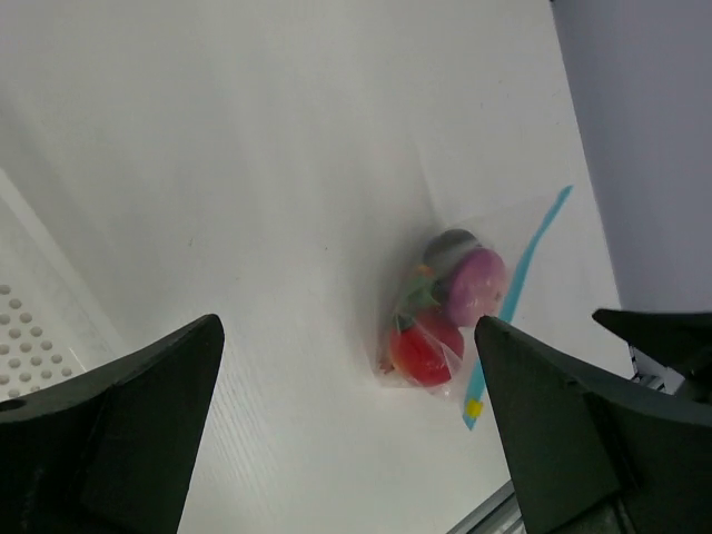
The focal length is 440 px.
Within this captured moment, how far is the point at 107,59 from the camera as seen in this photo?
0.341m

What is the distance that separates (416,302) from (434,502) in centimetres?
24.6

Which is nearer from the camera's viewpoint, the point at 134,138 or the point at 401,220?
the point at 134,138

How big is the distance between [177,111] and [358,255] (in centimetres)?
21.5

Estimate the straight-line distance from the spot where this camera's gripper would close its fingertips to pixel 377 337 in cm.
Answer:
32.0

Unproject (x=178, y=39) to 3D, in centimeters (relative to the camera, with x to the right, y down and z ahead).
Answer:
(-15.5, -20.0, 37.1)

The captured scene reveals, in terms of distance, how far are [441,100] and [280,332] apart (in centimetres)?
34.3

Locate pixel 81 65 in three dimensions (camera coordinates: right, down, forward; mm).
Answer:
(-213, -159, 331)

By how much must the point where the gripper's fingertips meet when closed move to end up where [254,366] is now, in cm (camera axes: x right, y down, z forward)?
(-9.2, 6.7, 24.2)

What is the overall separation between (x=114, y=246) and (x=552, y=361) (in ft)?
1.106

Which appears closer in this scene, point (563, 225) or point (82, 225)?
point (82, 225)

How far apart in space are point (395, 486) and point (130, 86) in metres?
0.459

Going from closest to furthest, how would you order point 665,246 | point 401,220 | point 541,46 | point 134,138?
1. point 134,138
2. point 401,220
3. point 541,46
4. point 665,246

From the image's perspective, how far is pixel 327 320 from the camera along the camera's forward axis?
1.423 ft

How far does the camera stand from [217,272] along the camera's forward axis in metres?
0.379

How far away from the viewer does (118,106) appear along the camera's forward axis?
1.127 feet

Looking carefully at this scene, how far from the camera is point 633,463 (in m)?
0.067

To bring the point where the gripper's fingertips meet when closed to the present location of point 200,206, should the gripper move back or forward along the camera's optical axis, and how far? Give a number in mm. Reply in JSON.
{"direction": "forward", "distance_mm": 225}

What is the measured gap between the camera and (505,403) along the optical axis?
12.2 centimetres

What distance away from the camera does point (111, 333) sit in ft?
1.093

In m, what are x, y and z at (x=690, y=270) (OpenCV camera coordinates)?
(0.537, 0.000, 0.692)

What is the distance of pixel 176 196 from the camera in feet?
1.194

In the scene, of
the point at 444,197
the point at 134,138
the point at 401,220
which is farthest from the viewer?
the point at 444,197

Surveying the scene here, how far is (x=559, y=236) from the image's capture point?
2.122 ft

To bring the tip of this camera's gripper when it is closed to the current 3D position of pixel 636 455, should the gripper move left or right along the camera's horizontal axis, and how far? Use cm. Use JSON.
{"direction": "right", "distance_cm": 4.5}

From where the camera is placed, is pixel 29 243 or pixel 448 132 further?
pixel 448 132

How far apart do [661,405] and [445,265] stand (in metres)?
0.350
